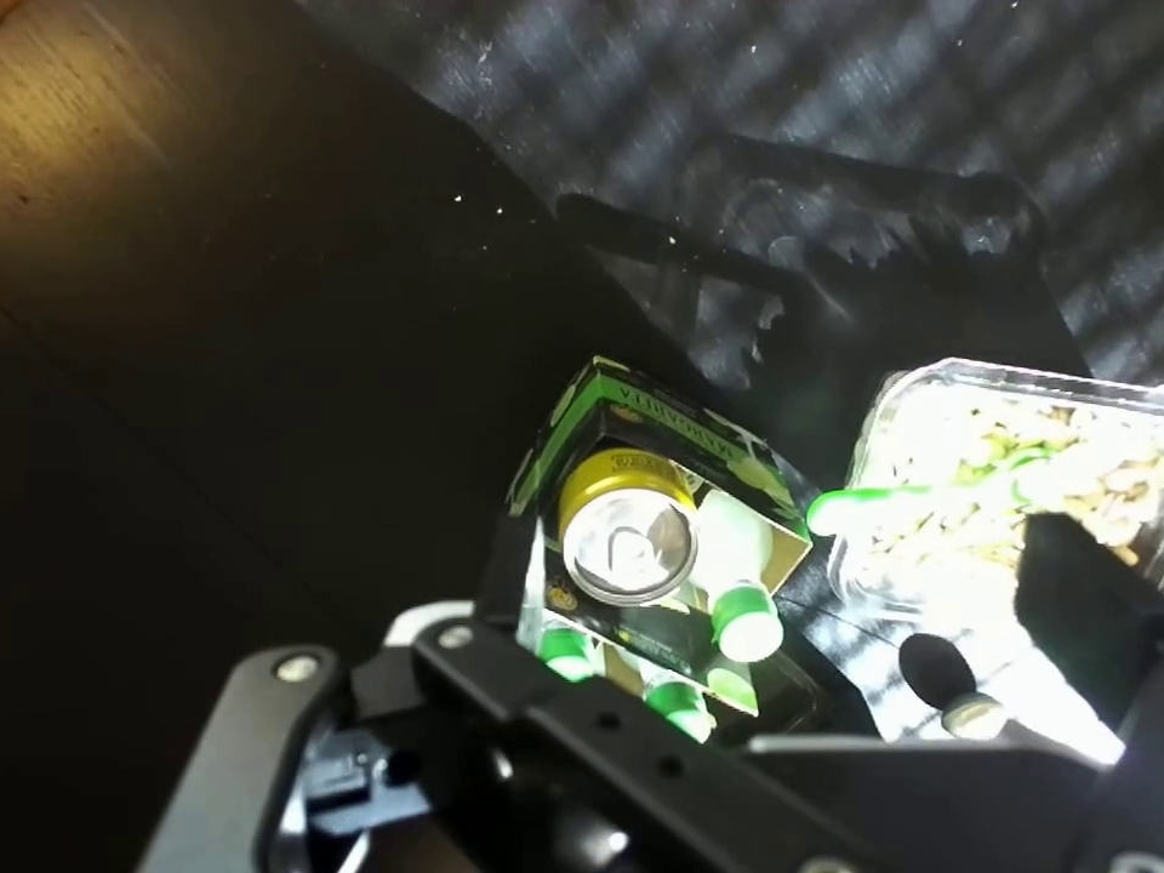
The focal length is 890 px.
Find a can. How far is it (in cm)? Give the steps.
Pixel: (626, 498)
Endpoints: (622, 447), (631, 604)
Span in the image = √((631 - 622)² + (604 - 447)²) = 157 px
Actual span ≈ 6.4 cm
Depth = focal length × actual span / span in the image = 890 × 6.4 / 157 = 36.3 cm
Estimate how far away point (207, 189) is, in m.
0.432
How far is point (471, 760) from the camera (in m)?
0.115
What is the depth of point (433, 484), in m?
0.506
